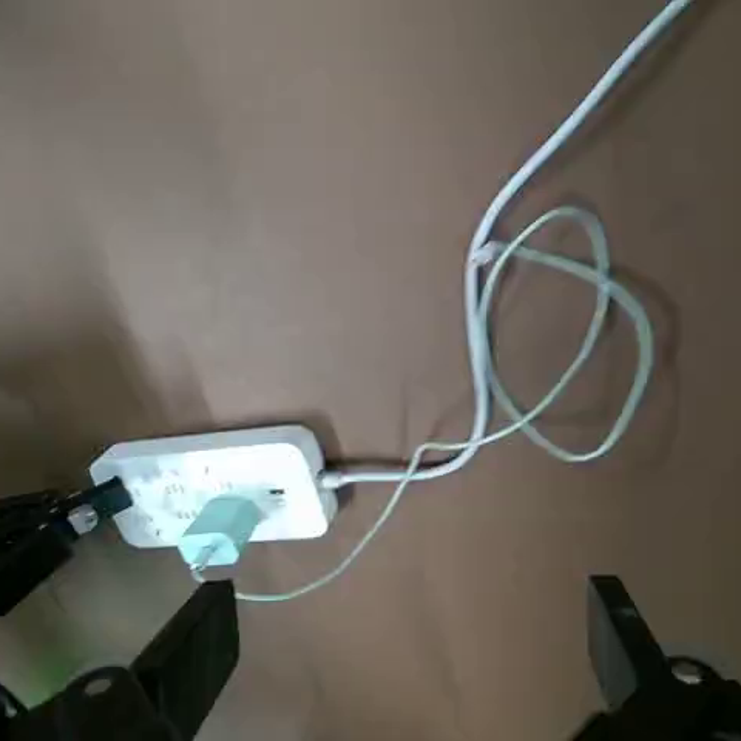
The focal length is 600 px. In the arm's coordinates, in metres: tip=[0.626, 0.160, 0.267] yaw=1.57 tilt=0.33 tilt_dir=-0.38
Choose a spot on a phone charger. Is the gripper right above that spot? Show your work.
Phone charger: pixel (221, 528)
Going straight down, the gripper lands at: (489, 295)
Offset right in the picture ≈ -0.184 m
Offset up in the picture ≈ -0.161 m
Picture right, in the arm's axes = (cos(yaw), sin(yaw)) = (cos(1.57), sin(1.57)) = (0.001, 1.000)
Picture up, in the arm's axes = (-sin(yaw), cos(yaw)) = (-1.000, 0.001)
Move = offset right × picture right + offset up × picture up = -0.184 × (0.001, 1.000) + (-0.161) × (-1.000, 0.001) = (0.161, -0.184) m
Goal = tip + move = (0.626, 0.160) + (0.161, -0.184) = (0.787, -0.024) m
Length of the move = √(0.161² + (-0.184)²) = 0.244 m
Lined up (within 0.02 m)? 0.244 ≥ 0.02, so no
